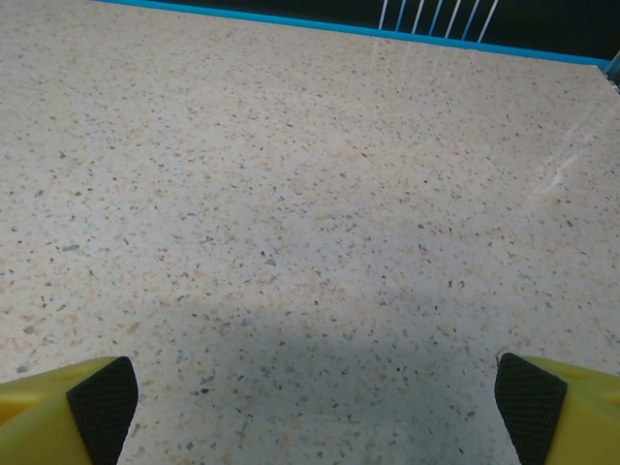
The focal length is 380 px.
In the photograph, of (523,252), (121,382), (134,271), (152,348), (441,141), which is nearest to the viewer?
(121,382)

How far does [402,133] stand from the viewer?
279 millimetres

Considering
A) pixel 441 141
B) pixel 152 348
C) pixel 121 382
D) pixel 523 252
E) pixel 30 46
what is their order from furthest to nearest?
pixel 30 46
pixel 441 141
pixel 523 252
pixel 152 348
pixel 121 382

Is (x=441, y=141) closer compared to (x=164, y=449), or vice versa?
(x=164, y=449)

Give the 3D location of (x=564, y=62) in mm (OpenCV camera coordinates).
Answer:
(259, -178, 384)

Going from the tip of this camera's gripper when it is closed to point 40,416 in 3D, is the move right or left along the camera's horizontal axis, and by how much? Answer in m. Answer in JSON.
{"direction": "left", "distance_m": 0.048}

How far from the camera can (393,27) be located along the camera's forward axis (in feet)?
1.269

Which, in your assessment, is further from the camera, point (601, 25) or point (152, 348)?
point (601, 25)

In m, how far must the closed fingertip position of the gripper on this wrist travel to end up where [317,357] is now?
0.079

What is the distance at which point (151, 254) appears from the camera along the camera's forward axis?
7.63 inches

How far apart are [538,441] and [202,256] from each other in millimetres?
160

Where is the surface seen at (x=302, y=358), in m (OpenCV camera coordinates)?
(-0.004, 0.054, 0.168)

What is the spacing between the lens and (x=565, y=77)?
0.363 meters

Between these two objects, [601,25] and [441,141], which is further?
[601,25]

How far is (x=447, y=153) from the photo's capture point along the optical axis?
270 mm

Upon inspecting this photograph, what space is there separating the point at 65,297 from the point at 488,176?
26.0 cm

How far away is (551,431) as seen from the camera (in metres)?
0.074

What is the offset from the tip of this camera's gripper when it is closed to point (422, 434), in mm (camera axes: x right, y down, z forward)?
(44, 46, 61)

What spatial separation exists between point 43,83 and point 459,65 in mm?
347

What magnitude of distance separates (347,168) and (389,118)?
0.230 ft

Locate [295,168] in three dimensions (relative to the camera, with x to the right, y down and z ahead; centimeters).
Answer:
(-1.0, -4.4, 24.4)

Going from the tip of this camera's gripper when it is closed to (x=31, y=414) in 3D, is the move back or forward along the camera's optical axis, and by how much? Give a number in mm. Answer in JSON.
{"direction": "back", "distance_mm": 29}

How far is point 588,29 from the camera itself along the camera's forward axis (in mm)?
379

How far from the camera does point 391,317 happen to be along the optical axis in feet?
0.607

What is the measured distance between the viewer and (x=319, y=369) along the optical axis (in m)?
0.166

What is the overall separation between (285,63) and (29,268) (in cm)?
24.4

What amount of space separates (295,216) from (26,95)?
8.38 inches
